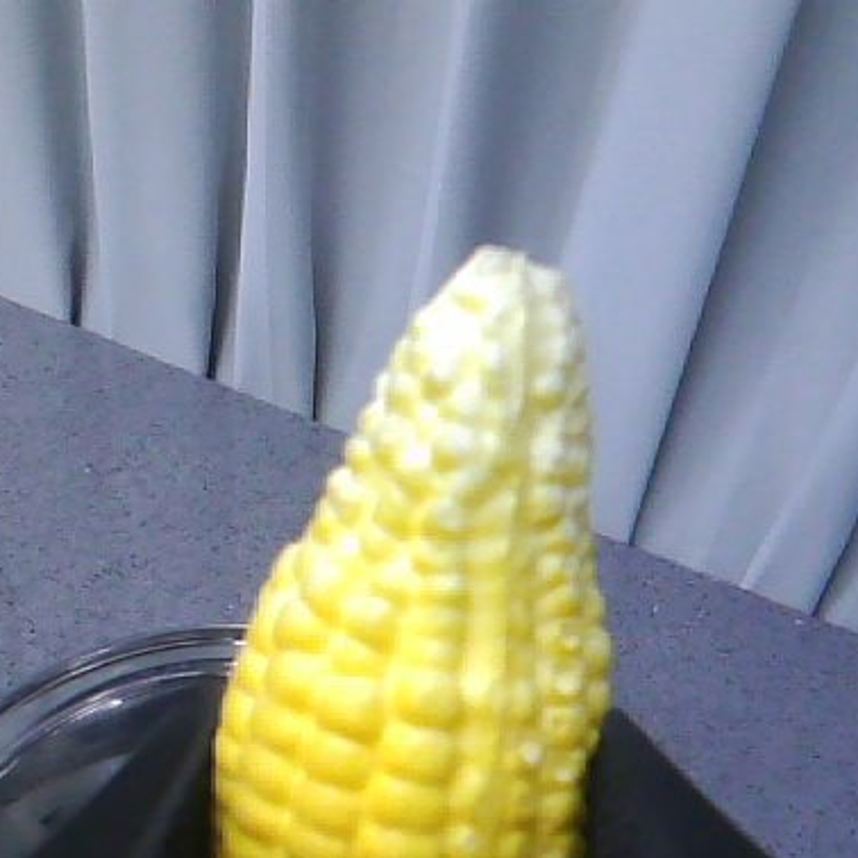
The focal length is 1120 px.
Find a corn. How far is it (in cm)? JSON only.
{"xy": [414, 709], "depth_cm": 8.7}
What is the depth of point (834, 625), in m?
0.76
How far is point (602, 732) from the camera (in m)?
0.10
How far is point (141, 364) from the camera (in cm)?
88.5
